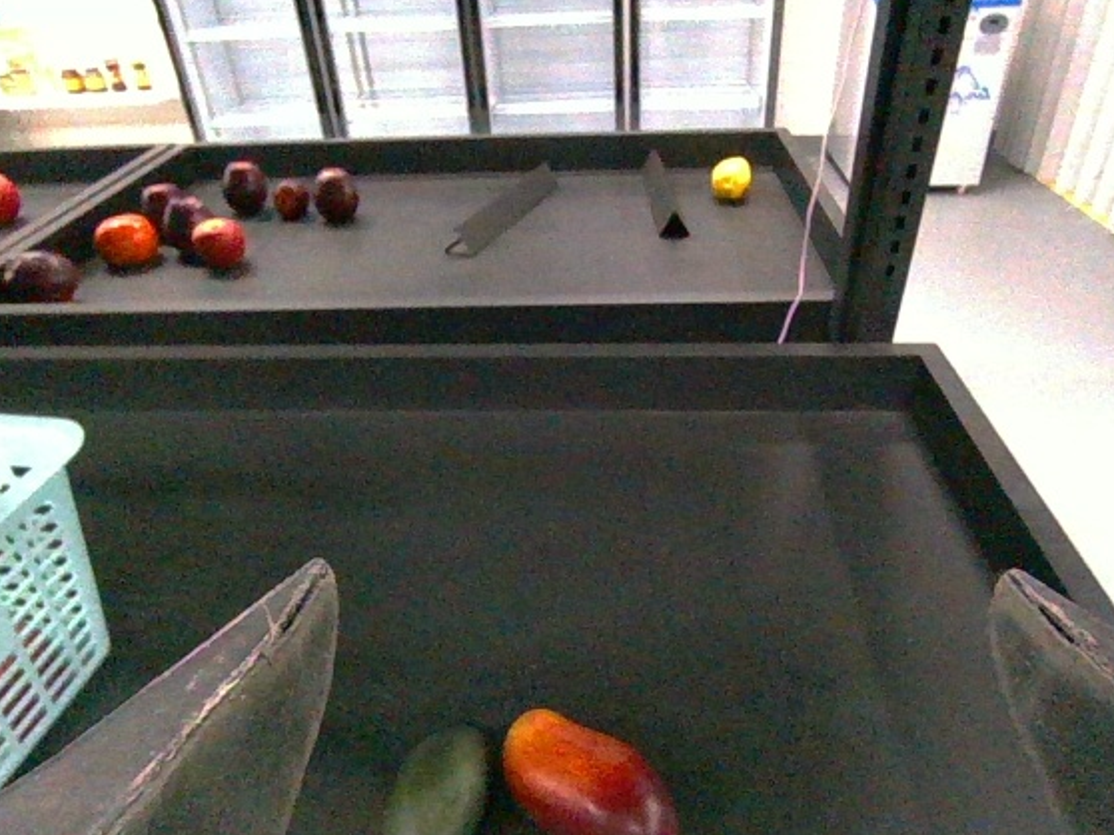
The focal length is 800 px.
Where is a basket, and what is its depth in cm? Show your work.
Location: (30, 618)
Edge pixels: (33, 418), (33, 746)
Size in the image = 746 - 418 = 328 px
Actual size ≈ 21.3 cm
Depth = focal length * actual size / size in the image = 800 * 21.3 / 328 = 52.0 cm
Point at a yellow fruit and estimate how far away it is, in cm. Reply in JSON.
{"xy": [731, 176], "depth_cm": 135.0}
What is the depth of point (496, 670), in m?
0.57
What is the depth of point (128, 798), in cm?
6.2
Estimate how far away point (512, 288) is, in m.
1.10
